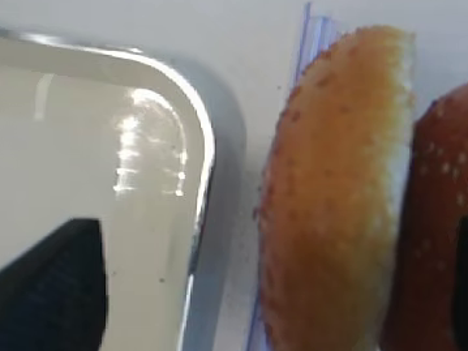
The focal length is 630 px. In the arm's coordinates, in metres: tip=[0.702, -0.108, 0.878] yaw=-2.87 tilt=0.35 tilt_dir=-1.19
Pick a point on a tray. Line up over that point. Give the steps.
Tray: at (1, 135)
Spot straight below the gripper: (280, 259)
Error right in the picture ≈ -0.093 m
Error up in the picture ≈ 0.020 m
Picture right, in the arm's axes = (cos(yaw), sin(yaw)) = (cos(-2.87), sin(-2.87)) = (-0.963, -0.268)
Picture up, in the arm's axes = (-sin(yaw), cos(yaw)) = (0.268, -0.963)
Move = error right · picture right + error up · picture up = -0.093 · (-0.963, -0.268) + 0.020 · (0.268, -0.963) = (0.095, 0.006) m
Goal = tip + move = (0.702, -0.108) + (0.095, 0.006) = (0.797, -0.102) m
Distance to move = √(0.095² + 0.006²) = 0.095 m
Already lined up (within 0.02 m)? 0.095 ≥ 0.02, so no
